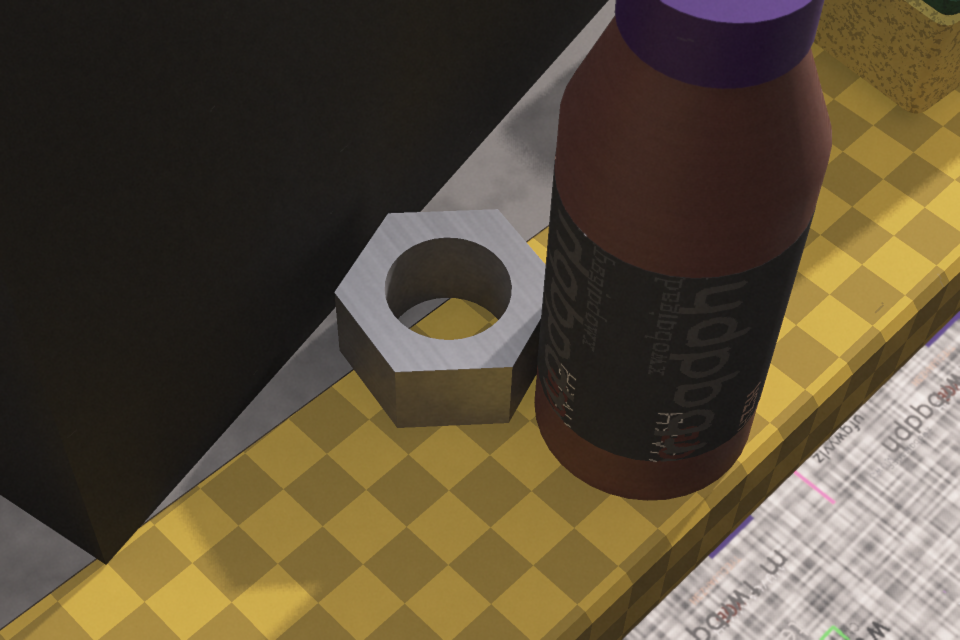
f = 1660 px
(1) How far away from the viewer does point <233, 208> sit? Give it in cm.
Solution: 28.8
(2) Of the nut near <437, 270> and point <634, 237>, which sits deeper in the scene?
Solution: nut near <437, 270>
(3) How far into the scene is point <788, 607>, counting from the camera? Give it in cm.
Solution: 120.7
(4) Is distance camera to point <444, 387> smaller than 70 cm?
Solution: Yep.
(5) From this vantage point, how far off is the bottle near <676, 237>? Give it in cm.
Solution: 25.6
(6) Could you estimate how far point <340, 90> is from the camera? Give it in cm.
Solution: 30.1
(7) Do you think point <528, 333> or point <70, 265> is closer to the camera?
Solution: point <70, 265>
